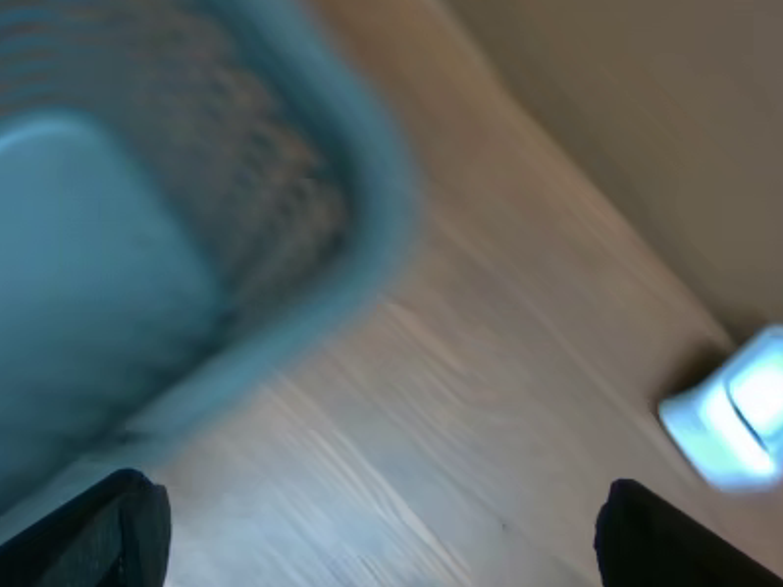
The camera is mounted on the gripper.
Q1. The grey slatted plastic basket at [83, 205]: nearer than 200 millimetres to the end effector's fingertips? (Y/N)
A1. N

